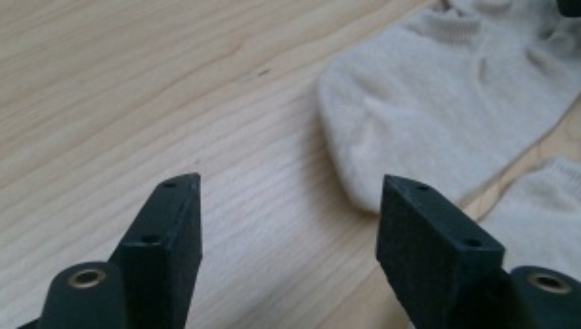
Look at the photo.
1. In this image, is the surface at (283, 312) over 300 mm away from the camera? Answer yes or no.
No.
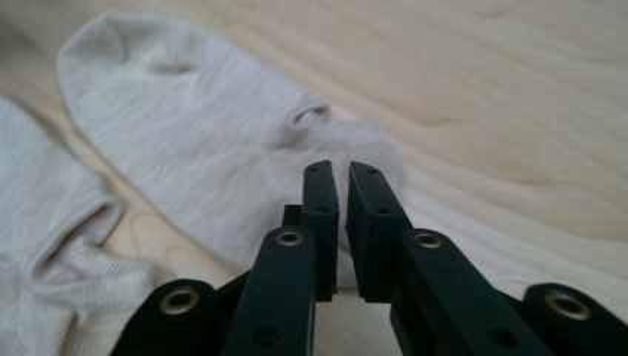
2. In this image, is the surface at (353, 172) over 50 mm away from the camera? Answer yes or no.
Yes.
